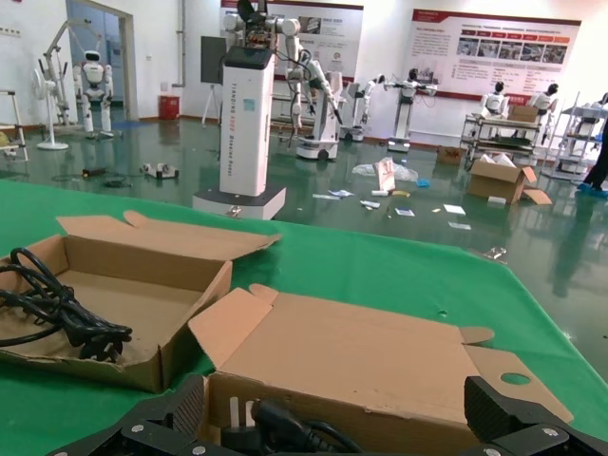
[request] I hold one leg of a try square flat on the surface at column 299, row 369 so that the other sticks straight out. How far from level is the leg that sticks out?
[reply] 77 degrees.
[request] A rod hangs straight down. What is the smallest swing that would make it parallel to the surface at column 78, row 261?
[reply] 7 degrees.
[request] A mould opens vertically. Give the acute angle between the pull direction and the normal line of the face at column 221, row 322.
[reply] 34 degrees.
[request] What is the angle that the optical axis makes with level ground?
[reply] 20 degrees.
